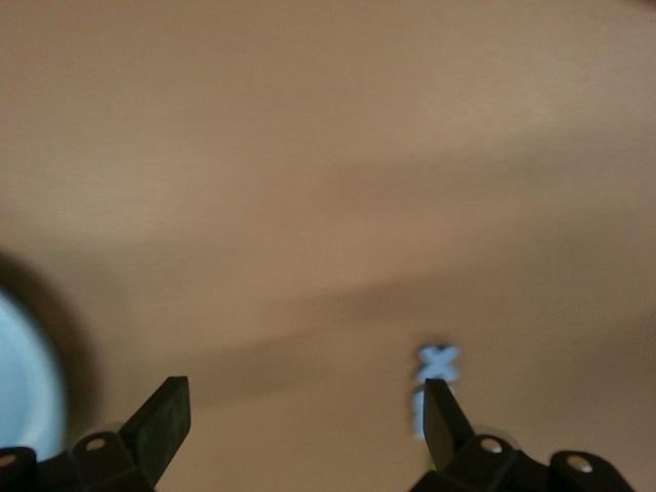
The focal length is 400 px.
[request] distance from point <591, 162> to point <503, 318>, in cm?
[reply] approx. 11.4 cm
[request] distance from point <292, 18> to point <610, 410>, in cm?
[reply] approx. 33.7 cm
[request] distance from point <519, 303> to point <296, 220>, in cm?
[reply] approx. 15.8 cm
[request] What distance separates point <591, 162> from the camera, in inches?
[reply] approx. 9.9 in
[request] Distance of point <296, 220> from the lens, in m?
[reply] approx. 0.250 m
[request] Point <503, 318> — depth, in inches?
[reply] approx. 10.5 in
